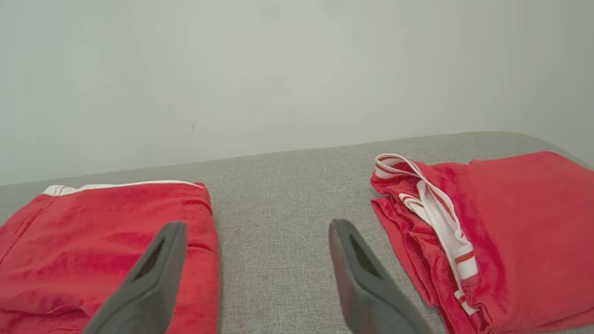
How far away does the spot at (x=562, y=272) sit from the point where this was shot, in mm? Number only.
218
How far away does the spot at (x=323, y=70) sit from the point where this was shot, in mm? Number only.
636
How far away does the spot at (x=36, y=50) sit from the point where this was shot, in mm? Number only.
595
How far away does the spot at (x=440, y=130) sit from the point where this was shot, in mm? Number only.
685
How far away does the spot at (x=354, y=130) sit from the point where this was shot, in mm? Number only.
678
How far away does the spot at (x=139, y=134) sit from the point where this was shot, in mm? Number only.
657
